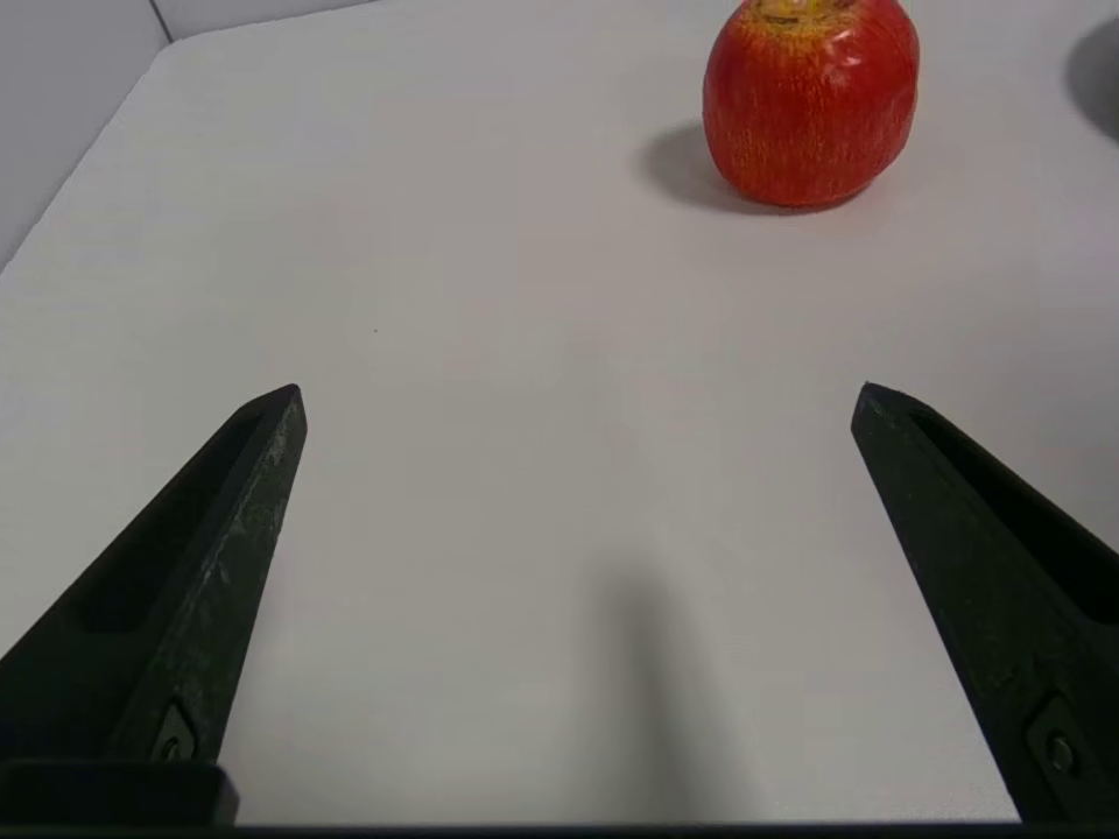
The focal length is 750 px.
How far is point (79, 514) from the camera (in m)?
0.251
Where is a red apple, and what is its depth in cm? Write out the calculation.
Location: (810, 77)
Edges: (704, 103), (914, 103)
Size in pixels = 914 - 704 = 210 px
Actual size ≈ 7.4 cm
Depth = focal length · actual size / size in pixels = 750 · 7.4 / 210 = 26.4 cm
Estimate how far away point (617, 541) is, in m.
0.212
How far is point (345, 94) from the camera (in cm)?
43.8
